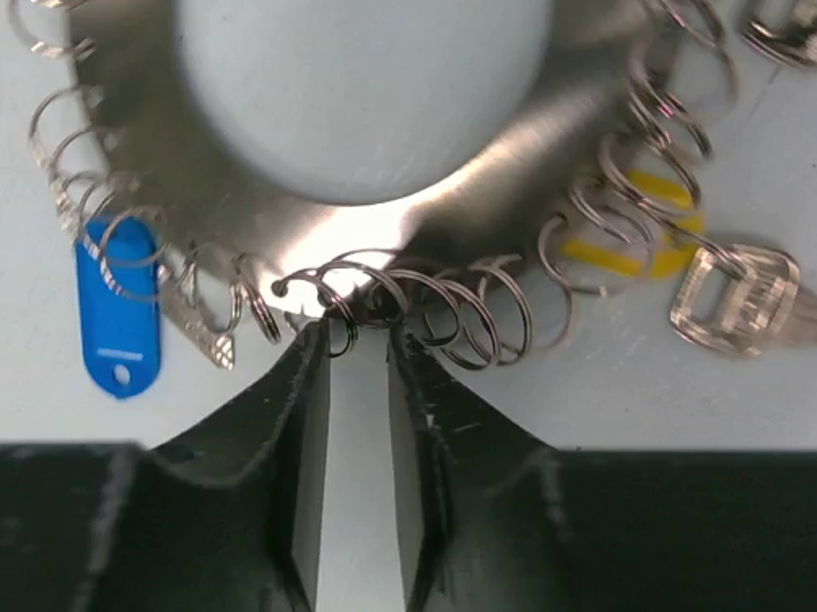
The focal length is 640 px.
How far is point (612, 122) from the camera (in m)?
0.142
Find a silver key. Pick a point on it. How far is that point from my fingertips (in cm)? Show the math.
Where the fingertips would meet: pixel (358, 337), depth: about 14.9 cm
Silver key: pixel (767, 310), depth: about 14.1 cm
Forward = object depth - fingertip depth = 14.1 - 14.9 = -0.8 cm
Right of the fingertips: about 9.1 cm
Down from the fingertips: about -0.7 cm
Straight-line distance = sqrt(forward^2 + right^2 + down^2) = sqrt((-0.8)^2 + 9.1^2 + (-0.7)^2) = 9.2 cm
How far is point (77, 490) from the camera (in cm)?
3.3
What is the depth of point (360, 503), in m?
0.167
